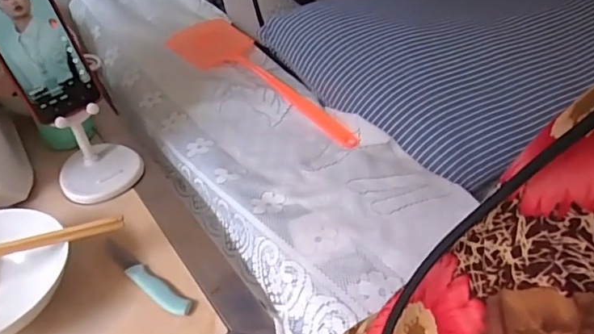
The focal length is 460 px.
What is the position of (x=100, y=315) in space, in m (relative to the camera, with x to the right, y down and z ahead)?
(-0.188, 0.142, 0.445)

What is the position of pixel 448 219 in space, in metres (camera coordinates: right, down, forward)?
(0.158, 0.054, 0.475)

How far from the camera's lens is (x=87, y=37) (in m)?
0.886

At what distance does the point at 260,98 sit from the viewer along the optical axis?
0.700 meters

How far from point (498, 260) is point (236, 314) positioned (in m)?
0.280

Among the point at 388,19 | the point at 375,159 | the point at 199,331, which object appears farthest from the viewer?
the point at 388,19

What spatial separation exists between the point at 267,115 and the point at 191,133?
112 millimetres

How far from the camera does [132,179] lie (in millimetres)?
575

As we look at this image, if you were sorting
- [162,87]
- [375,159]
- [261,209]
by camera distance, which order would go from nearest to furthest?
[261,209] → [375,159] → [162,87]

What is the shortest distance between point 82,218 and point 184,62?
37.3 cm

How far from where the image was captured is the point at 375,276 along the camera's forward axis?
1.393 feet

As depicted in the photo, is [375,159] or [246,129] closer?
[375,159]

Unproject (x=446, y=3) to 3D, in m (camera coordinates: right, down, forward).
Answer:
(0.296, -0.324, 0.888)

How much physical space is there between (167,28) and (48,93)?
43.2 cm

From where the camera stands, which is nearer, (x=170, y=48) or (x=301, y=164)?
(x=301, y=164)

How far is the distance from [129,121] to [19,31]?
30.4 centimetres

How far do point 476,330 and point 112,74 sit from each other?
2.473 feet

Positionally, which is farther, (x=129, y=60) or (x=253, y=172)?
(x=129, y=60)

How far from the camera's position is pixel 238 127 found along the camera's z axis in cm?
65.1

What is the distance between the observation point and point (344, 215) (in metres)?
0.486

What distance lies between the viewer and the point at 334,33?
79.8 cm

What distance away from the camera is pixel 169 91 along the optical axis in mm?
725

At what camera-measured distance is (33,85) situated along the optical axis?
1.622 feet
